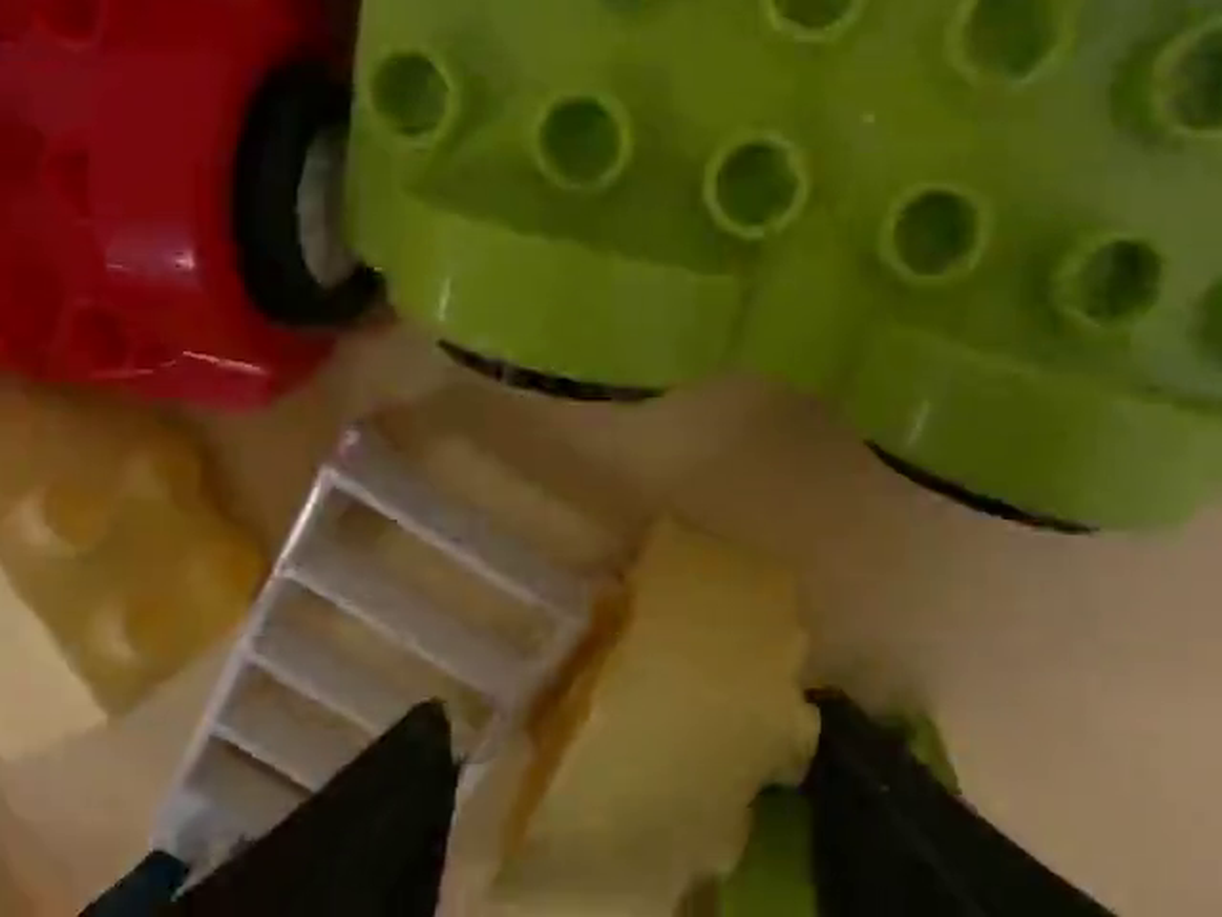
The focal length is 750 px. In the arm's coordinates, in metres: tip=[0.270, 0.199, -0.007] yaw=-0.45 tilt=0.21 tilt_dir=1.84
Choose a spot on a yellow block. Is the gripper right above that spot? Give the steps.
Yellow block: pixel (678, 698)
Spot straight below the gripper: (631, 736)
Error right in the picture ≈ 0.006 m
Error up in the picture ≈ 0.011 m
Picture right, in the arm's axes = (cos(yaw), sin(yaw)) = (cos(-0.45), sin(-0.45)) = (0.900, -0.435)
Picture up, in the arm's axes = (-sin(yaw), cos(yaw)) = (0.435, 0.900)
Move = error right × picture right + error up × picture up = 0.006 × (0.900, -0.435) + 0.011 × (0.435, 0.900) = (0.010, 0.007) m
Goal = tip + move = (0.270, 0.199) + (0.010, 0.007) = (0.280, 0.206) m
Length of the move = √(0.010² + 0.007²) = 0.012 m
Lined up (within 0.02 m)? 0.012 < 0.02, so yes
